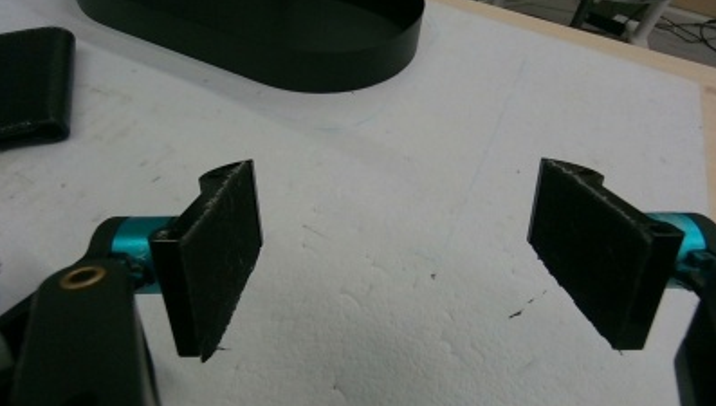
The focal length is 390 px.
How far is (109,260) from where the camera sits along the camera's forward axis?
0.231 feet

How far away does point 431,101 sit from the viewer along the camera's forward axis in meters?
0.258

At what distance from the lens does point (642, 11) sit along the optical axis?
166.9 cm

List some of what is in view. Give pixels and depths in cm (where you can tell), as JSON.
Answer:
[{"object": "tray", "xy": [253, 33]}, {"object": "wallet", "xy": [24, 80], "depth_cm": 22.5}]

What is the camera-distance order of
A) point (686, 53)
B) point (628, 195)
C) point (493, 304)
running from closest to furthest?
point (493, 304) → point (628, 195) → point (686, 53)

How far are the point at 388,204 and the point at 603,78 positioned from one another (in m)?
0.209

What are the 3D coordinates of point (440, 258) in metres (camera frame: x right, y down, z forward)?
(0.039, 0.026, 0.181)

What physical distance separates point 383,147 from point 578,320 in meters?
0.131

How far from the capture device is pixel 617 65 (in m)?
0.299

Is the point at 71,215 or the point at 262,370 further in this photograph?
the point at 71,215

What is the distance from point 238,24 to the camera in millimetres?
310

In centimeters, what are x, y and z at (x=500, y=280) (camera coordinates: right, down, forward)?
(6.4, 3.5, 17.5)

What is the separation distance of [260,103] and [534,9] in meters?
1.927

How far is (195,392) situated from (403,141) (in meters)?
0.163

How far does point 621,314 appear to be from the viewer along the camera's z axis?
3.02 inches

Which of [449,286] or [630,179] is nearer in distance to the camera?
[449,286]

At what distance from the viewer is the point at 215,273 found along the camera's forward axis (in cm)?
8.2

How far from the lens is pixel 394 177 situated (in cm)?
21.2
